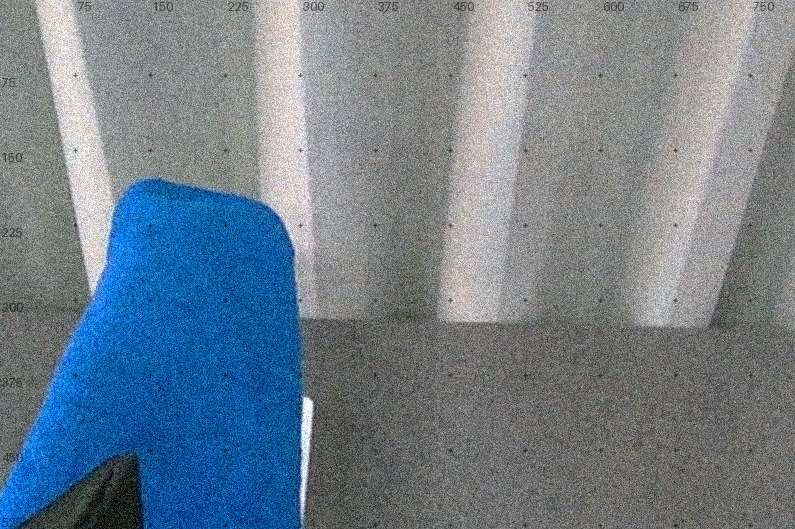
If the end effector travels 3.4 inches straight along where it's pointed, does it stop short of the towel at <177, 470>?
Yes.
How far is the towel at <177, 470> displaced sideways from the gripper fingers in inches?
About 3.4 inches to the left, I think.
